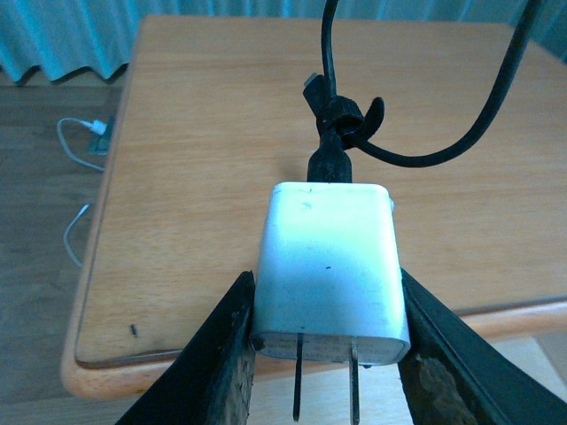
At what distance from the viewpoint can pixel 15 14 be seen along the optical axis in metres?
1.03

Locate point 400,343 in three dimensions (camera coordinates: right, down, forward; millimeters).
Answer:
(25, 27, 75)

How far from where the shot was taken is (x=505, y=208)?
247mm

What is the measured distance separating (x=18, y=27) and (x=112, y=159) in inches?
46.96

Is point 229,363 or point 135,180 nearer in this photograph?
point 229,363

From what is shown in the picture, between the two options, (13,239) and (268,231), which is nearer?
(268,231)

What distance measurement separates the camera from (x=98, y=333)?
16.5 centimetres

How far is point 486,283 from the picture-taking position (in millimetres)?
204

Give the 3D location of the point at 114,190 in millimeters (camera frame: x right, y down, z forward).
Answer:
(-108, -17, 225)

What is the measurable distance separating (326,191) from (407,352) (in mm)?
47

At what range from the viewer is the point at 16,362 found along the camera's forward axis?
63.2cm

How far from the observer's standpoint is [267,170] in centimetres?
24.8

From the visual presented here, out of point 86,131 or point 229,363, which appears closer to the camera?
point 229,363

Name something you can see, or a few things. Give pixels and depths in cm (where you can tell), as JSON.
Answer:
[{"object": "small white rectangular charger", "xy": [330, 266], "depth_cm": 8.5}, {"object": "nightstand", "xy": [221, 132], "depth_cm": 27.5}, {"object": "thin black cable", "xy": [496, 98]}]

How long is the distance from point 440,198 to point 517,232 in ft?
0.17

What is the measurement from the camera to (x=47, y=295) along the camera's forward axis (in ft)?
2.36

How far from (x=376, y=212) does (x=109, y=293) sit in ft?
0.47

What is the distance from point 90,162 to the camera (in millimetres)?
968
